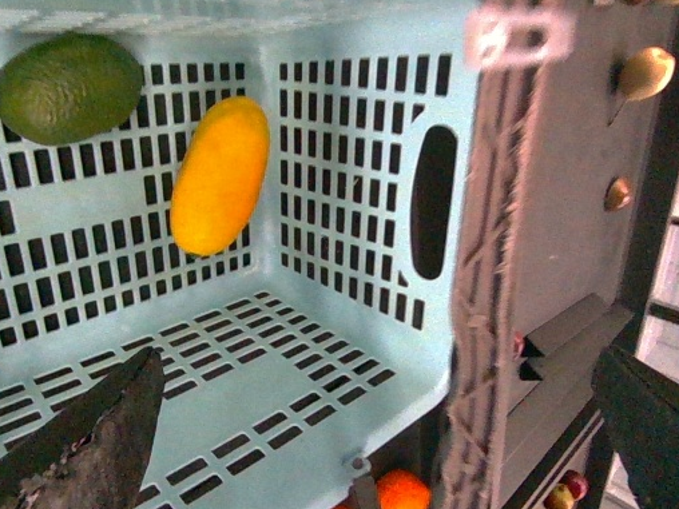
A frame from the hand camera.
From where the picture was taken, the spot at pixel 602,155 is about 39 inches away.
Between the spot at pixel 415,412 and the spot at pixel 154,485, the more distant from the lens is the spot at pixel 415,412.
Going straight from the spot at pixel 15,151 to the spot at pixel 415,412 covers 12 inches.
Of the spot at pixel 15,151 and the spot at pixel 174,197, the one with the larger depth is the spot at pixel 174,197.
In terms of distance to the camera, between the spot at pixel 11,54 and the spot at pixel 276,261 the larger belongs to the spot at pixel 276,261.
